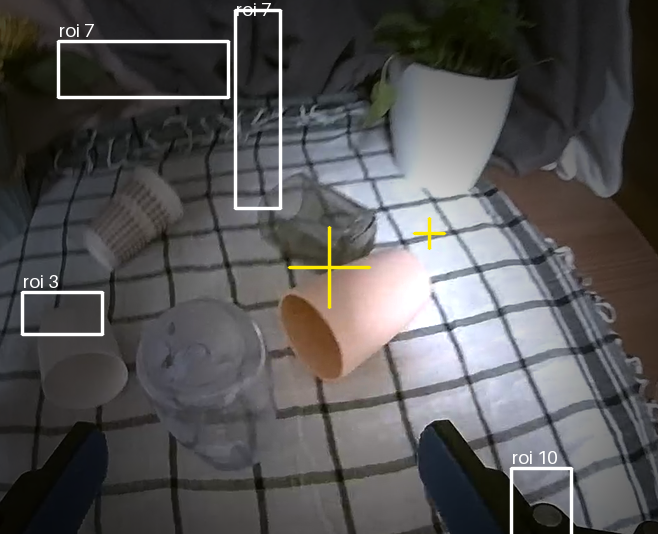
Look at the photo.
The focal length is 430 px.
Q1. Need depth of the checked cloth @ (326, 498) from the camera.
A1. About 26.3 centimeters.

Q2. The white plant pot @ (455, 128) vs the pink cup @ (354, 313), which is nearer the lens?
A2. The pink cup.

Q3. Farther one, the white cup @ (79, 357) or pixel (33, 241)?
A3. Pixel (33, 241).

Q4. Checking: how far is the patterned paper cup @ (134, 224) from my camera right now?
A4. About 38.4 centimeters.

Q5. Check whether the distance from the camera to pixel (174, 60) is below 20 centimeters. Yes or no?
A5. No.

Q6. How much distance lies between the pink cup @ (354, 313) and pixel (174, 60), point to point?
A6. About 46.9 centimeters.

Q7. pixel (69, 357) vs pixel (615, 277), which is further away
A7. Pixel (615, 277).

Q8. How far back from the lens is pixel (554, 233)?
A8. About 46.9 centimeters.

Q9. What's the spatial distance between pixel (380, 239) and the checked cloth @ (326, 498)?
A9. About 25.9 centimeters.

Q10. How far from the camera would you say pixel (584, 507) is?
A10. About 25.2 centimeters.

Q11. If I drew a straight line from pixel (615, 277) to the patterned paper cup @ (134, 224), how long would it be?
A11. About 52.8 centimeters.

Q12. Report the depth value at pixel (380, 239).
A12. About 43.8 centimeters.

